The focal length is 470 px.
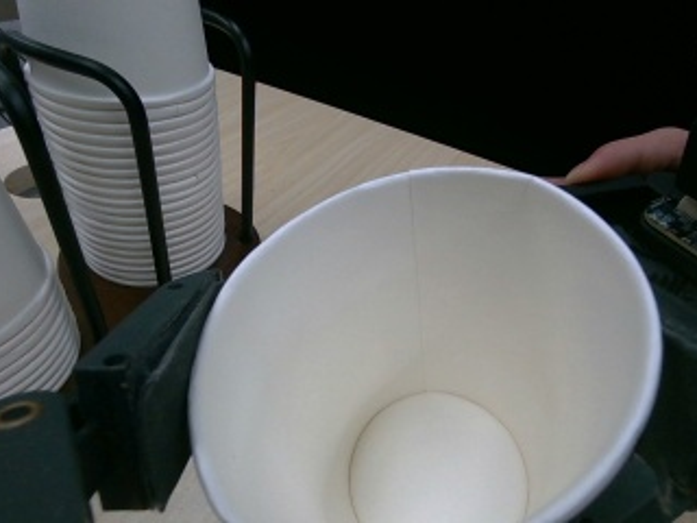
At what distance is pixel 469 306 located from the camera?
0.319ft

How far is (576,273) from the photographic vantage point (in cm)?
7.5

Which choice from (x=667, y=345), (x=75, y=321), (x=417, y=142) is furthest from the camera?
(x=417, y=142)

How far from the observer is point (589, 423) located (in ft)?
0.24

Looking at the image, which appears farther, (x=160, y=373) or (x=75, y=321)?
(x=75, y=321)

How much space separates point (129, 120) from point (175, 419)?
13.6 centimetres

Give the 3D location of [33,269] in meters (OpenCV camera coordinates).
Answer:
(-0.113, 0.003, 0.173)

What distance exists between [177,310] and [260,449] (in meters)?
0.03

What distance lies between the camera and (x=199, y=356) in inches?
2.99

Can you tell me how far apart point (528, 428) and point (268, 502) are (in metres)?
0.06

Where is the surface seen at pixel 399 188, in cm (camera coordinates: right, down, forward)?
(0.9, -1.3, 8.5)

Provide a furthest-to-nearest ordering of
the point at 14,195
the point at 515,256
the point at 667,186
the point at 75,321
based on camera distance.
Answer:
1. the point at 14,195
2. the point at 75,321
3. the point at 667,186
4. the point at 515,256

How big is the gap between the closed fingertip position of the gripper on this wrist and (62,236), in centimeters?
12.7

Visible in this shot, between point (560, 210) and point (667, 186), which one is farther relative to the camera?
point (667, 186)

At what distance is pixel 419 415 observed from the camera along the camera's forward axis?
128mm

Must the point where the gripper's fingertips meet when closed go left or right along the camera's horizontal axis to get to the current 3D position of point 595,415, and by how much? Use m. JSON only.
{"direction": "right", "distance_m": 0.024}

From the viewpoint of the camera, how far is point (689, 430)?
0.06 metres

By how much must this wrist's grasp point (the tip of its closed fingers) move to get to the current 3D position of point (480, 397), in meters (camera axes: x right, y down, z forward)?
(0.020, 0.028, 0.007)

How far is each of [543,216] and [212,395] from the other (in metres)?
0.06

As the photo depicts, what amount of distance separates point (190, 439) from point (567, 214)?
0.219 ft

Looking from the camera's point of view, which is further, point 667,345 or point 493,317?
point 493,317

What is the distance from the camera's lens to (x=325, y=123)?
1.454ft

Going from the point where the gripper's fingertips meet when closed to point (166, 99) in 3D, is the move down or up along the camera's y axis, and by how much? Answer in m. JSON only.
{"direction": "up", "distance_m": 0.072}

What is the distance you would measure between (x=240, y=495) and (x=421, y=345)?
0.06m

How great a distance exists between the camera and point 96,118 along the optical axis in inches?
7.27

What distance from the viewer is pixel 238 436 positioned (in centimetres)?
7.7

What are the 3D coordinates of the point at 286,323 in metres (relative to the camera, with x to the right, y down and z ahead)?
(-0.012, 0.012, 0.091)
